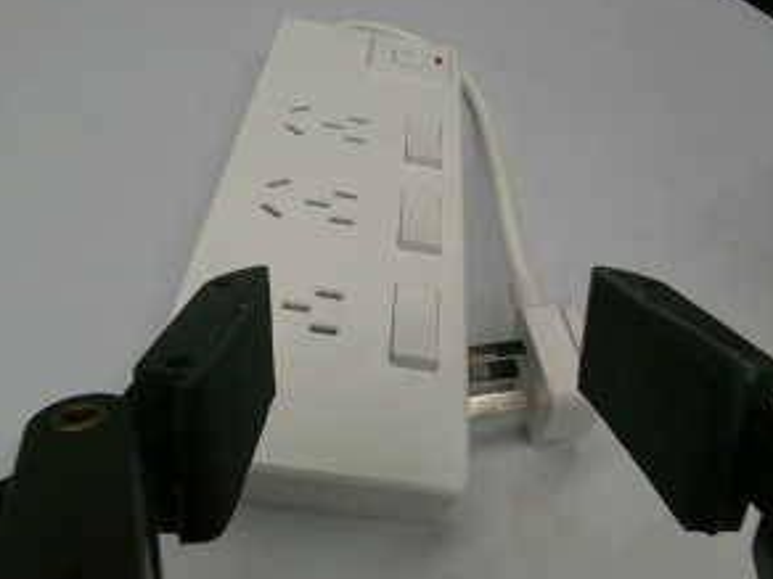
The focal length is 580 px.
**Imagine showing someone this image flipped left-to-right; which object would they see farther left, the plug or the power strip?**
the plug

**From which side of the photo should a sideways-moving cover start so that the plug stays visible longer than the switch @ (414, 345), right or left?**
left

